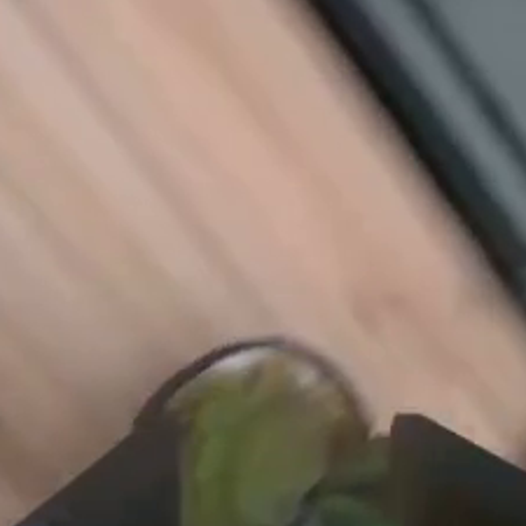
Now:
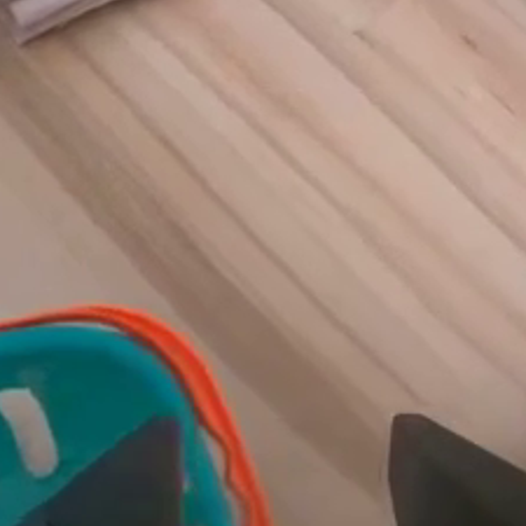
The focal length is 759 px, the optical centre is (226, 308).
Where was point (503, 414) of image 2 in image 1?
[100, 344]
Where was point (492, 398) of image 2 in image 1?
[89, 326]
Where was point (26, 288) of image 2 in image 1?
out of view
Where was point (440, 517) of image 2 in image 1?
on the gripper
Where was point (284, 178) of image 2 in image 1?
out of view
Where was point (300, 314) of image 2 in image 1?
out of view
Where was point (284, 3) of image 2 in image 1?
out of view
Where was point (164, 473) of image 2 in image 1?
on the gripper
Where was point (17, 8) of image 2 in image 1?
out of view
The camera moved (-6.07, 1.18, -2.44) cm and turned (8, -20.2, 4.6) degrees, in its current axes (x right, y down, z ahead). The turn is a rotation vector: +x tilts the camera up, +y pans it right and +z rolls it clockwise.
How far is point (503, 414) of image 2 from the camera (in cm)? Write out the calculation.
Match in image 1: (100, 344)
Lens distortion: small
With the camera's turn undone = (100, 344) rotated by (-8, 20.2, -4.6) degrees = (379, 452)
Parallax in x = 379 − 503 = -124 px
Pixels from centre = 379 − 226 = 153 px
Depth = (focal length × move right − pixels from centre × move ahead) ÷ parallax = (759 × (-6.07) − 153 × (-2.44)) ÷ (-124) = (-4607.13 − (-373.32)) ÷ (-124) = -4233.81 ÷ (-124) = 34.1 cm
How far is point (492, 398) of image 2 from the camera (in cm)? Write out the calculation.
Match in image 1: (89, 326)
Lens distortion: small
With the camera's turn undone = (89, 326) rotated by (-8, 20.2, -4.6) degrees = (366, 434)
Parallax in x = 366 − 492 = -126 px
Pixels from centre = 366 − 226 = 140 px
Depth = (focal length × move right − pixels from centre × move ahead) ÷ parallax = (759 × (-6.07) − 140 × (-2.44)) ÷ (-126) = (-4607.13 − (-341.6)) ÷ (-126) = -4265.53 ÷ (-126) = 33.9 cm
